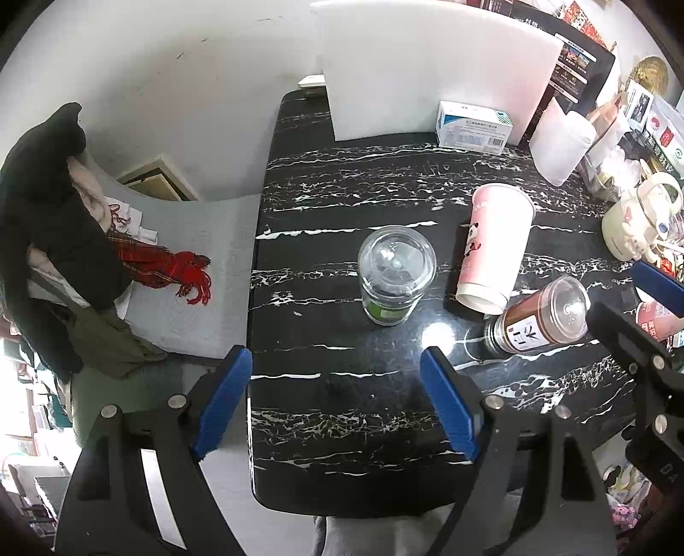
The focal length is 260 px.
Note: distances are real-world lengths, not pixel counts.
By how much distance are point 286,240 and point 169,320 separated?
1.734 ft

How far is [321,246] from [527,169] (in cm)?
39.9

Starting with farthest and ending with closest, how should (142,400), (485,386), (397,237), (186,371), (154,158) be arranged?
(186,371) → (142,400) → (154,158) → (485,386) → (397,237)

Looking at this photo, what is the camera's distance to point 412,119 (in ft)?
1.254

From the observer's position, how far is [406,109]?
14.29 inches

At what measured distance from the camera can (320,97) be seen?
484mm

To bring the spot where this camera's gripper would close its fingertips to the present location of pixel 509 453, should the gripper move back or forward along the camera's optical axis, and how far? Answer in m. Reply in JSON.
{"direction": "back", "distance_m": 0.083}

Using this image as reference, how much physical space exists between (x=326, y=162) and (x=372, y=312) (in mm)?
270

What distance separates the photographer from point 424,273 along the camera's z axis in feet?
0.616

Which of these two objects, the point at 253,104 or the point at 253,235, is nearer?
the point at 253,104

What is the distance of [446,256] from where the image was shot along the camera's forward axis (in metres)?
0.324

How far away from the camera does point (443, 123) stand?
1.135 ft

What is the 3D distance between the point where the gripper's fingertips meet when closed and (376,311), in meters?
0.120

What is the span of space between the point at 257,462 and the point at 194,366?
1.029 meters

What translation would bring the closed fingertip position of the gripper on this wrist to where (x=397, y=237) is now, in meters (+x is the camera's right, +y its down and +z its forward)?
(0.047, -0.063, 0.067)

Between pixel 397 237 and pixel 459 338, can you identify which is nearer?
pixel 397 237

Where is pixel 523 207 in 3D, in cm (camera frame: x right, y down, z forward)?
(22.0, -7.9, 24.7)

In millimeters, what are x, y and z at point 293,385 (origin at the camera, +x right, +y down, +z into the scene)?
(-52, 133, 292)

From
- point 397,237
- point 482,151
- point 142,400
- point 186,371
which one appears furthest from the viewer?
point 186,371

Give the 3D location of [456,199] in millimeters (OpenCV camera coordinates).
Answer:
(177, -110, 352)

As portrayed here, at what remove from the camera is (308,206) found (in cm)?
37.8

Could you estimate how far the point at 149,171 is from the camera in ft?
2.293

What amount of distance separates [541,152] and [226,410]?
55.6 centimetres

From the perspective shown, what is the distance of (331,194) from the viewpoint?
380mm

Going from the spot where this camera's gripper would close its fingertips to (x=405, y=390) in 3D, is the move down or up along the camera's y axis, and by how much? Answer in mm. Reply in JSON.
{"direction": "down", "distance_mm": 99}

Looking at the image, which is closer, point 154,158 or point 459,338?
point 459,338

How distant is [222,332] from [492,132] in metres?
0.743
